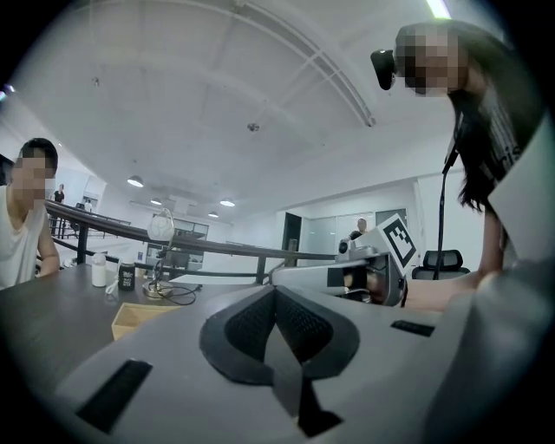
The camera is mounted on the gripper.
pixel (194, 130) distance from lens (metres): 2.544
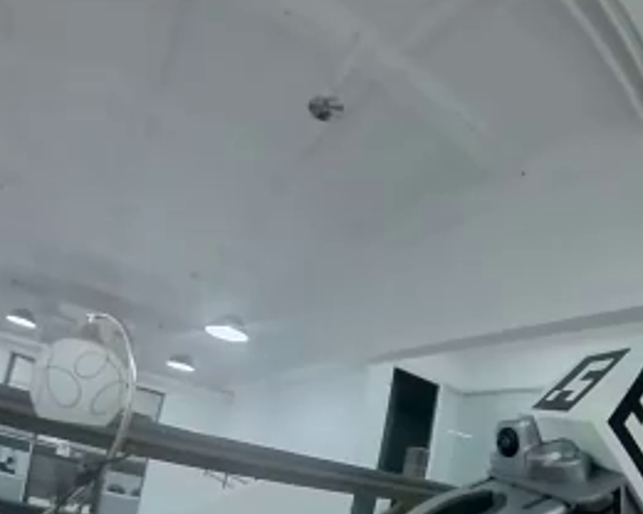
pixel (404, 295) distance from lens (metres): 3.843
